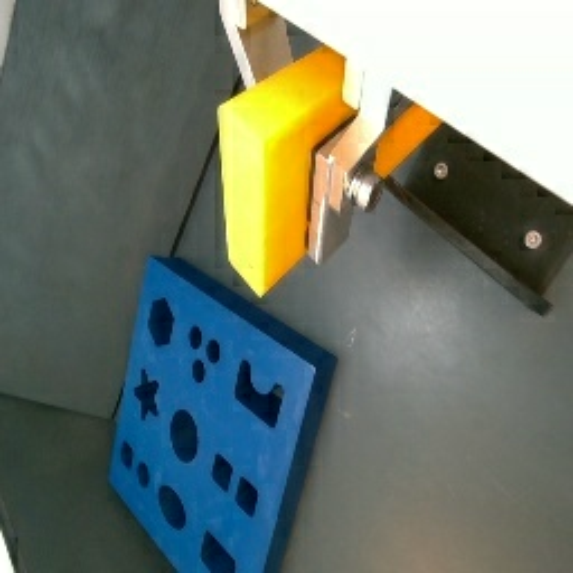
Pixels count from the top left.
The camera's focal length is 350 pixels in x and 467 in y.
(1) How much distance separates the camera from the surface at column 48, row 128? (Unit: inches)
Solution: 14.7
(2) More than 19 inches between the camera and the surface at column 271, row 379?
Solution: no
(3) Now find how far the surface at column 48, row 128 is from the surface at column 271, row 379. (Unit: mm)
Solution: 313
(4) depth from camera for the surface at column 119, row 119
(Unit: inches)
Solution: 15.0
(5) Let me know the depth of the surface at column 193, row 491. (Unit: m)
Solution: 0.370
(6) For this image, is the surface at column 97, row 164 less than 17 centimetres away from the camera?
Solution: no
